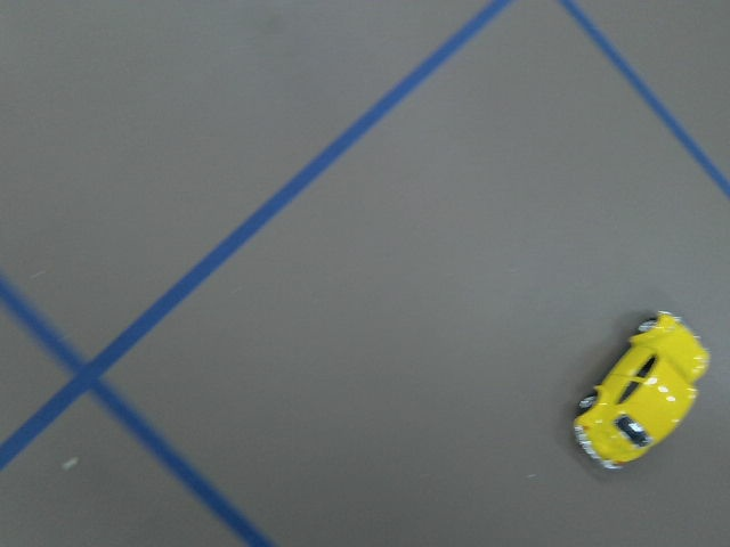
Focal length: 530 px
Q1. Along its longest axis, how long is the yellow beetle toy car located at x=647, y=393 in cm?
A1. 10.7 centimetres

